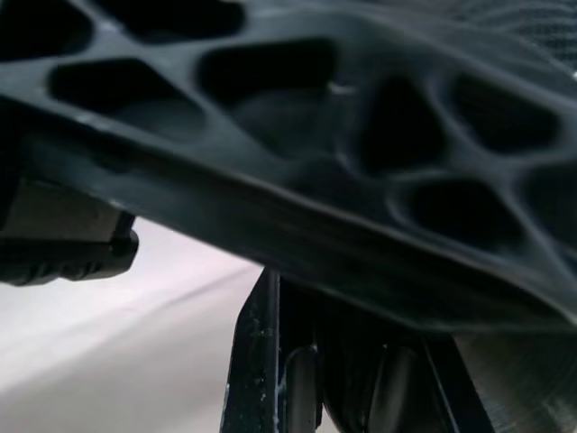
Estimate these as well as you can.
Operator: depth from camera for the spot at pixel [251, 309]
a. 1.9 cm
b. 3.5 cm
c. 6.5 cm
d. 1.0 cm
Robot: c. 6.5 cm
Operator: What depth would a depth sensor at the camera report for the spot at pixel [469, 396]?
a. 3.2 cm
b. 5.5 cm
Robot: b. 5.5 cm
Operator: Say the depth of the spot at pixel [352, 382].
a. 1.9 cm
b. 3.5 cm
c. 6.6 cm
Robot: c. 6.6 cm
